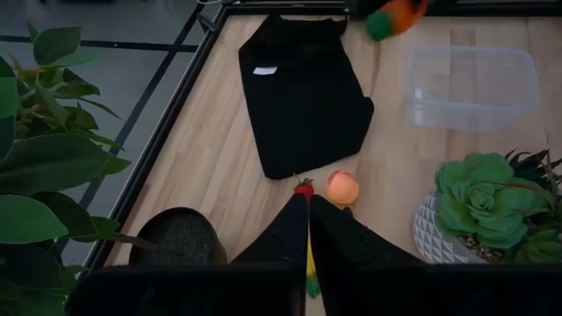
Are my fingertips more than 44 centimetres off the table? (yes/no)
No

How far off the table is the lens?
About 45 centimetres

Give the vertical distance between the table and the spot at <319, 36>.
About 3 centimetres

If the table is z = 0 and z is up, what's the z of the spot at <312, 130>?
About 0 centimetres

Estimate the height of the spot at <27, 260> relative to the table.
About 33 centimetres

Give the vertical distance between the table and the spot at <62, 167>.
About 36 centimetres

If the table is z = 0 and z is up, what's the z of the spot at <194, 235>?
About 8 centimetres

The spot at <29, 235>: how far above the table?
About 36 centimetres

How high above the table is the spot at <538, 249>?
About 14 centimetres

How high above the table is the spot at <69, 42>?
About 36 centimetres

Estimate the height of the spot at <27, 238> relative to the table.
About 36 centimetres

